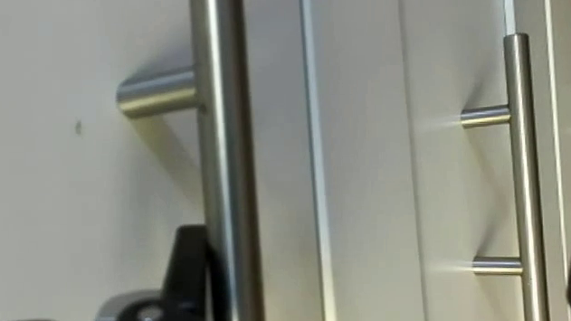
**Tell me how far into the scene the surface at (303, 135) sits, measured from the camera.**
0.224 m.

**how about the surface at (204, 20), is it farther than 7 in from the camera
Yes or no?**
No.

